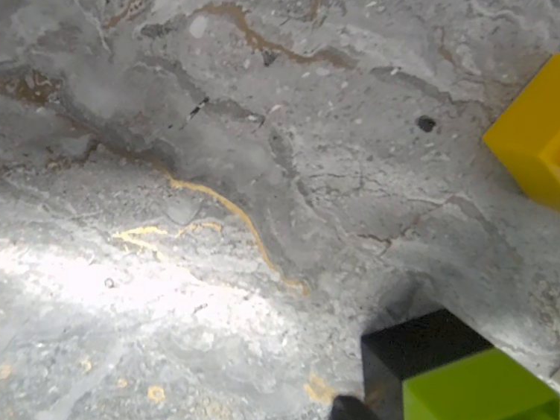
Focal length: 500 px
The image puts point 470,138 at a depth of 0.173 m.
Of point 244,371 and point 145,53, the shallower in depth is point 145,53.
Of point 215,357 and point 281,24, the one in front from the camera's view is point 281,24.
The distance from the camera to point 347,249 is 0.167 m.
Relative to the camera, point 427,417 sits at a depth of 0.152 m.
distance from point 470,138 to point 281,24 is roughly 0.072 m
